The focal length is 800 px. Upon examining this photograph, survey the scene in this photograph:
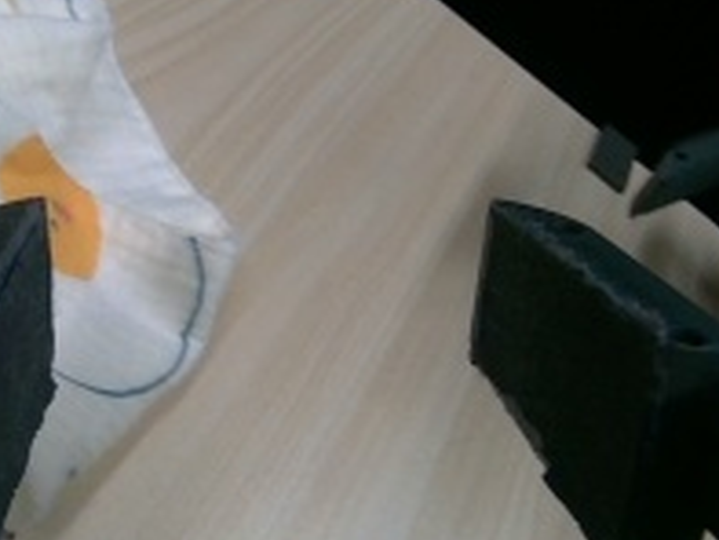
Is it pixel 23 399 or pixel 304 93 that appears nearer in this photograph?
pixel 23 399

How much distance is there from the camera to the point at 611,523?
0.268ft

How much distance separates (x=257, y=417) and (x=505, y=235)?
130 millimetres

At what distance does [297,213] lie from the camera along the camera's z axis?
26.6 centimetres

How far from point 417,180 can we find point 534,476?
0.114m

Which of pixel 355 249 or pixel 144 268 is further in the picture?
pixel 355 249

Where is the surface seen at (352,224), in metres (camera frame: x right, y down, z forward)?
(-0.003, -0.016, 0.278)

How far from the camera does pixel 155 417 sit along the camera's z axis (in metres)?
0.196

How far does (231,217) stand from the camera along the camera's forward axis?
0.249 m

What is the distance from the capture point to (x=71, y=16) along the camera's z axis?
0.207 meters

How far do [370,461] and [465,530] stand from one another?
0.106 feet

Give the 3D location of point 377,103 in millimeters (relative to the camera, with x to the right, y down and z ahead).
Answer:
(7, -68, 328)

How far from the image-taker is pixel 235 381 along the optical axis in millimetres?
215

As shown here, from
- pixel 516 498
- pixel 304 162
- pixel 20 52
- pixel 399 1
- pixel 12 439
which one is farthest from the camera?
pixel 399 1

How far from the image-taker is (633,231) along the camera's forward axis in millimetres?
381

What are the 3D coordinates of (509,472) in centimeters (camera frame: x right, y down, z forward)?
(4.3, 6.0, 25.5)

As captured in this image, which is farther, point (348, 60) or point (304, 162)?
point (348, 60)

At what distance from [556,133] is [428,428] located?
201 millimetres

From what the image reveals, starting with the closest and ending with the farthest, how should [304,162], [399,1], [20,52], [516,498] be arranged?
[20,52], [516,498], [304,162], [399,1]

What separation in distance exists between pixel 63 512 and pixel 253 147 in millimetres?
143

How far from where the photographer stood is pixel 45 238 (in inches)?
3.58

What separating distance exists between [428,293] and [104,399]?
136 millimetres

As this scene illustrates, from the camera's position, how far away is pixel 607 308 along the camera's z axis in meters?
0.082
